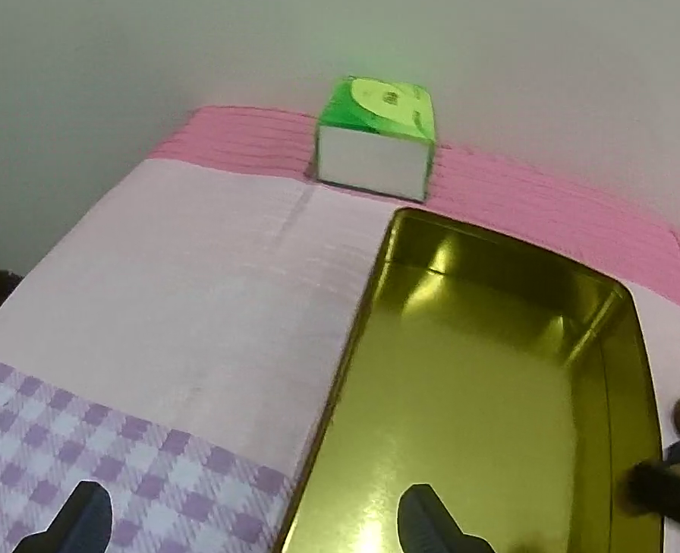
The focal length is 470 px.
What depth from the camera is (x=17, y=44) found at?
0.479m

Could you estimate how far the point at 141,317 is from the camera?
0.269 meters

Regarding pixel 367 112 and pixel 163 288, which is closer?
pixel 163 288

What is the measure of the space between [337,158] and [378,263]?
0.152m

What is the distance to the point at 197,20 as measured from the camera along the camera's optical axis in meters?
0.443

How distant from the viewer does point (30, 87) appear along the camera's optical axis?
530 millimetres

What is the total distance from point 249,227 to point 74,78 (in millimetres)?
399

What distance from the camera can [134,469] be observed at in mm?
196

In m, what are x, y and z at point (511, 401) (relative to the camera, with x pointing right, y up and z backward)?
(0.104, -0.069, -0.257)

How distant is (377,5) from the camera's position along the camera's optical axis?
404 millimetres

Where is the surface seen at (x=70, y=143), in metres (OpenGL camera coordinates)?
(-0.380, 0.214, -0.589)

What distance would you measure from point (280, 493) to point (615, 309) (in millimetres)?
253

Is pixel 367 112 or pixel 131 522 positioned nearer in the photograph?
pixel 131 522

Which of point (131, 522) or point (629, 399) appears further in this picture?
point (629, 399)

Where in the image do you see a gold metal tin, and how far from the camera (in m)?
[478,397], 0.256 m

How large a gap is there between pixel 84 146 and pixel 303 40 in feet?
1.189

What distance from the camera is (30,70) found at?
1.665ft

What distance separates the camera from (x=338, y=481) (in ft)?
0.684
